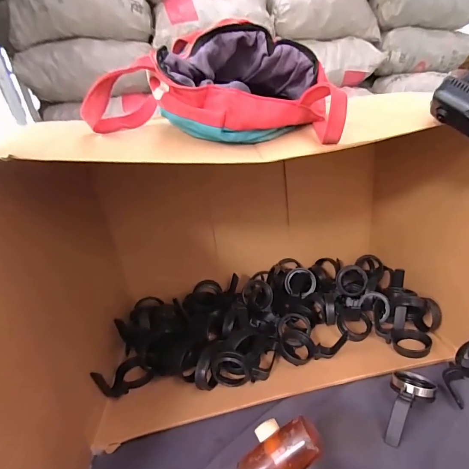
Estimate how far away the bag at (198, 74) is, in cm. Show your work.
Edge pixels: (94, 82), (348, 104)
Real span ≈ 33.4 cm
Span in the image = √((348 - 94)² + (104 - 82)²) = 255 px
Focal length ≈ 330 px
Depth = focal length · real span / span in the image = 330 · 33.4 / 255 = 43.2 cm
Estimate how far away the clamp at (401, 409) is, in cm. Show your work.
Edge pixels: (405, 371), (396, 447)
Real span ≈ 12.2 cm
Span in the image = √((405 - 396)² + (447 - 371)²) = 77 px
Depth = focal length · real span / span in the image = 330 · 12.2 / 77 = 52.3 cm
